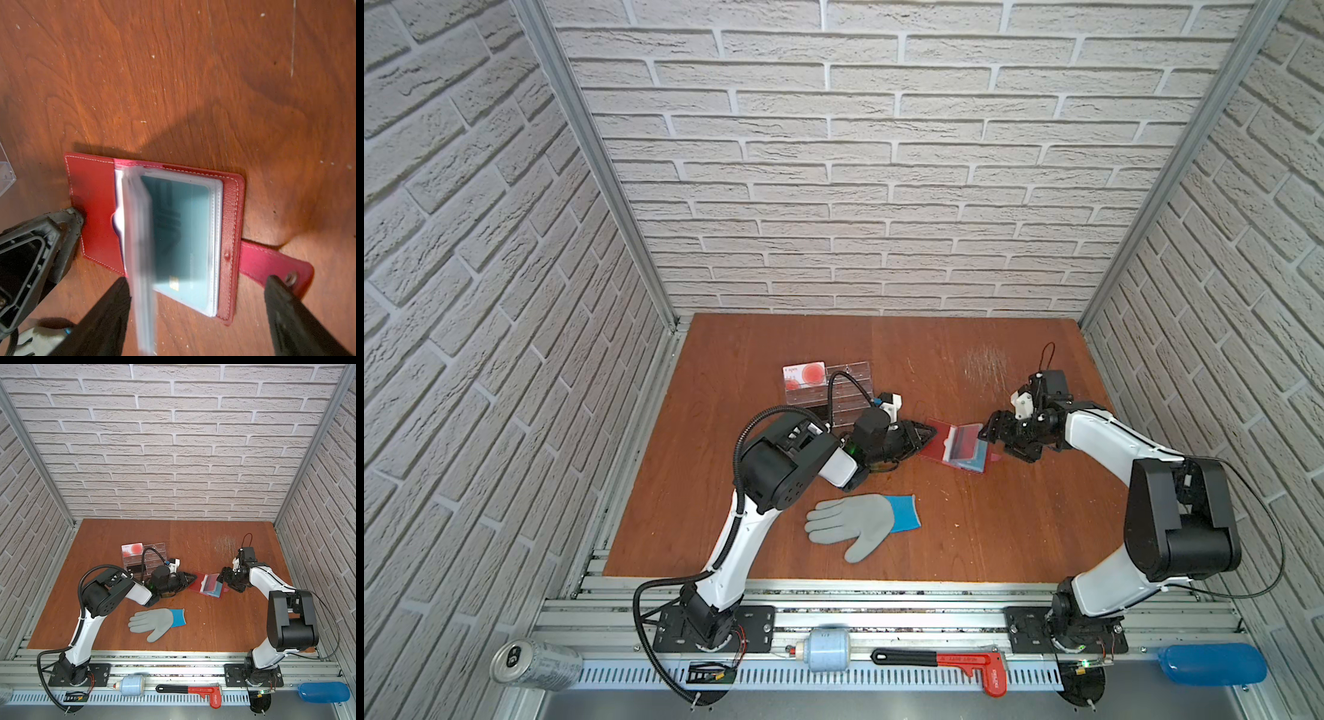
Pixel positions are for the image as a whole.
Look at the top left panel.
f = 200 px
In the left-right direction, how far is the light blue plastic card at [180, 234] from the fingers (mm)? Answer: 10 mm to the left.
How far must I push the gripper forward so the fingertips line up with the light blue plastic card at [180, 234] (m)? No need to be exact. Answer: 0.05 m.
